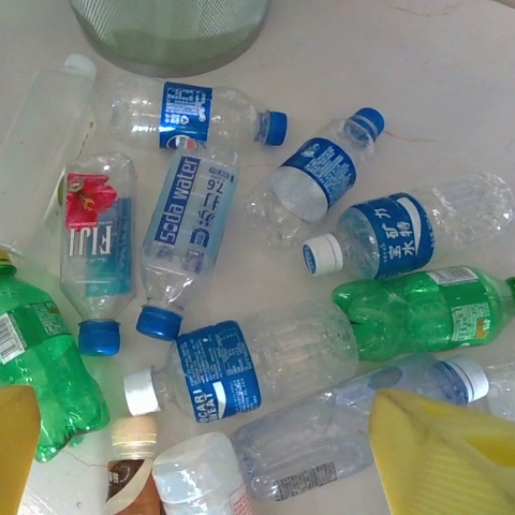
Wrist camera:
Q: To grab the white cap at (323, 254) from the side while staying clear of the blue cap at (161, 324), approach from its right or left side, camera's view?
A: right
Q: A mislabeled point sits on the green bottle at (27, 346) although it was supposed to mark the blue-labelled bottle at (287, 204). Is the mistake an offset to the right or left?
A: left
Q: For someone standing across from the camera and looking straight back at it, is the blue cap at (161, 324) to the right or left of the green bottle at (27, 346)?
A: left
Q: Using top-left origin pixel coordinates, which of the white cap at (323, 254) or the green bottle at (27, 346) has the minimum vertical coordinate?
A: the white cap
